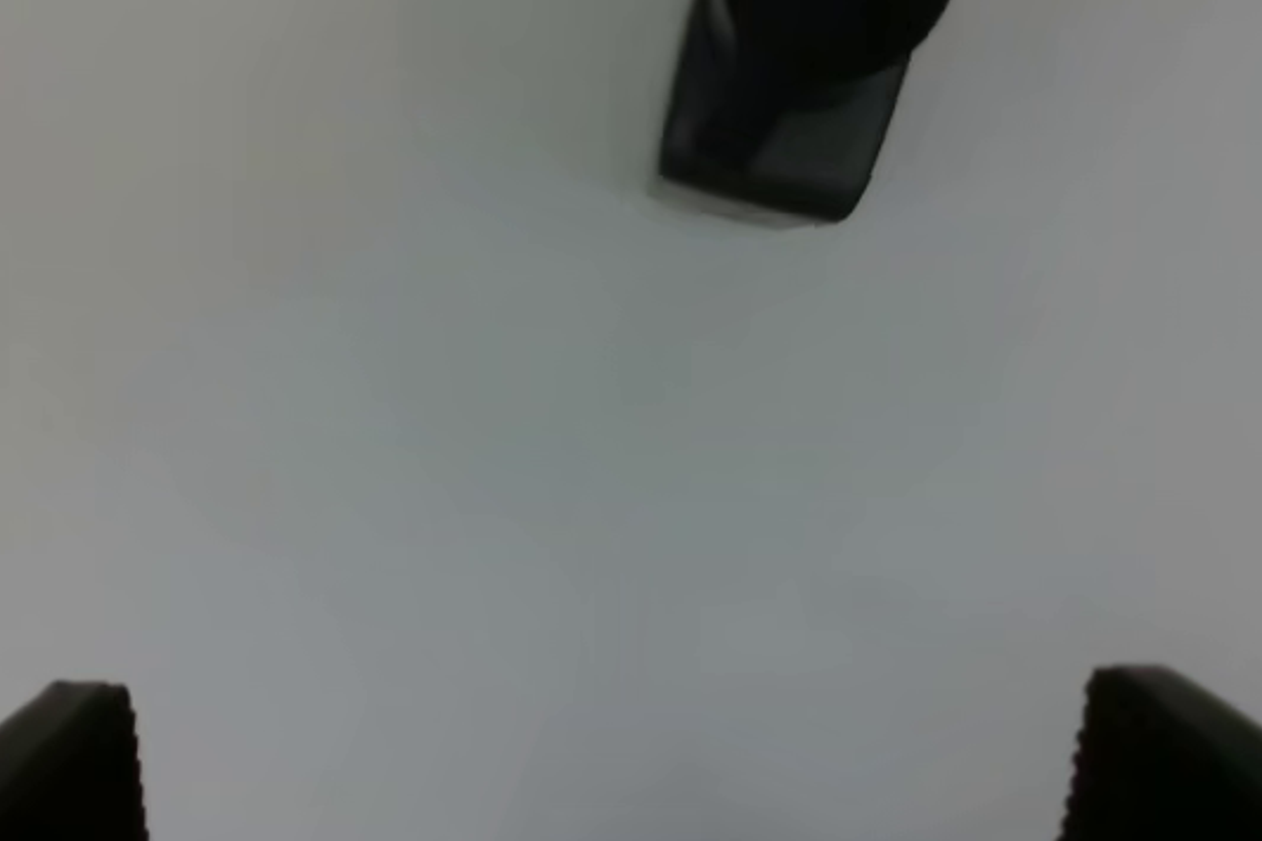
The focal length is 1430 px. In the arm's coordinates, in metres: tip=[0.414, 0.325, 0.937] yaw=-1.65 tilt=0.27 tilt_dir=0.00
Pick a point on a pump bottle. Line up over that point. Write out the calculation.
Pump bottle: pixel (810, 10)
Spot straight below the gripper: (590, 373)
Gap right in the picture ≈ 0.032 m
Gap up in the picture ≈ 0.070 m
Picture right, in the arm's axes = (cos(yaw), sin(yaw)) = (cos(-1.65), sin(-1.65)) = (-0.079, -0.997)
Picture up, in the arm's axes = (-sin(yaw), cos(yaw)) = (0.997, -0.079)
Move = gap right · picture right + gap up · picture up = 0.032 · (-0.079, -0.997) + 0.070 · (0.997, -0.079) = (0.067, -0.037) m
Target = tip + move = (0.414, 0.325) + (0.067, -0.037) = (0.481, 0.288) m
Length of the move = √(0.067² + (-0.037)²) = 0.077 m
Lined up before moving (within 0.02 m)? 0.077 ≥ 0.02, so no
